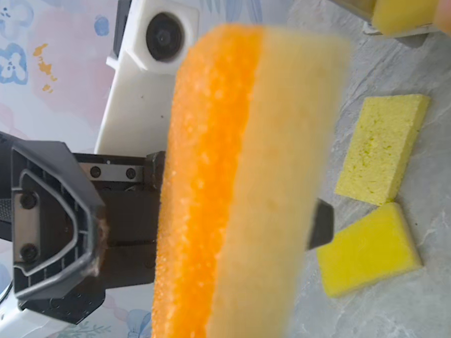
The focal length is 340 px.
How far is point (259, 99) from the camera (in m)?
0.05
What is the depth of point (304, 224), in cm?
6.0
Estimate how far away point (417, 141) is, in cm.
37.3
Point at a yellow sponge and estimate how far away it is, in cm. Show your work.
Location: (369, 253)
Opposite edges: (319, 264), (409, 233)
Size in pixels = √((409 - 319)² + (264 - 233)²) = 95 px
Real size ≈ 11.2 cm
Depth = focal length · real size / size in pixels = 340 · 11.2 / 95 = 40.1 cm
